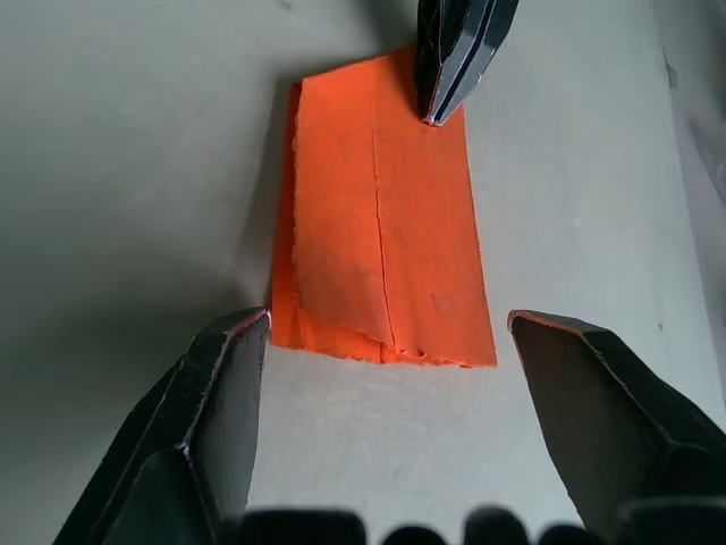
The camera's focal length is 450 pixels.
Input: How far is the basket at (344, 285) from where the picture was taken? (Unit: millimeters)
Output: basket not visible
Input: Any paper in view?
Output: yes
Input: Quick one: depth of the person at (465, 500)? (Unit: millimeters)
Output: not found
